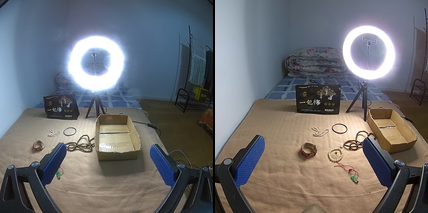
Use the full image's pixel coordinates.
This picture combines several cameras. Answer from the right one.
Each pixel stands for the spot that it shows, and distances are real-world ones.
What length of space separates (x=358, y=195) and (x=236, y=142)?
0.518 m

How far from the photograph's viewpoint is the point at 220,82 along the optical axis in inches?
14.28

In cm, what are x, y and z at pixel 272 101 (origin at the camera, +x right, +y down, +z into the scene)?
(-32.7, -3.3, 74.5)

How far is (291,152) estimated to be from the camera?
0.419 metres

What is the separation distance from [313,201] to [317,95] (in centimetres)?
50.5

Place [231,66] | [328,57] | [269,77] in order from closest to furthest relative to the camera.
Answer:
[231,66] → [269,77] → [328,57]

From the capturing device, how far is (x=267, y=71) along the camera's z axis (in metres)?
0.865

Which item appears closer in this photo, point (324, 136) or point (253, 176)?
point (253, 176)

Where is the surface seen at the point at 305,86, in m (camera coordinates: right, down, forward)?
(-0.083, -0.107, 0.615)

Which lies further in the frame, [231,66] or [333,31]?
[333,31]

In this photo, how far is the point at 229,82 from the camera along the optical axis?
0.428 m

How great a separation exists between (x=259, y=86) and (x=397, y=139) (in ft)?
2.965

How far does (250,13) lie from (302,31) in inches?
40.99

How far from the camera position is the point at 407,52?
1.593m

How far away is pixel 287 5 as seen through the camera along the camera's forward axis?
1015 mm

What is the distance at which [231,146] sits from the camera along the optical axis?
15.16 inches

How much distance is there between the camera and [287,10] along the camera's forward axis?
1.074 m
